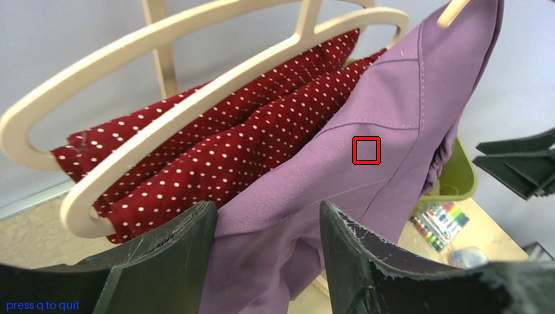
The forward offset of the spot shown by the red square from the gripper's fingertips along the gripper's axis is 0.027 m.
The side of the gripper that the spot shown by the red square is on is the right.
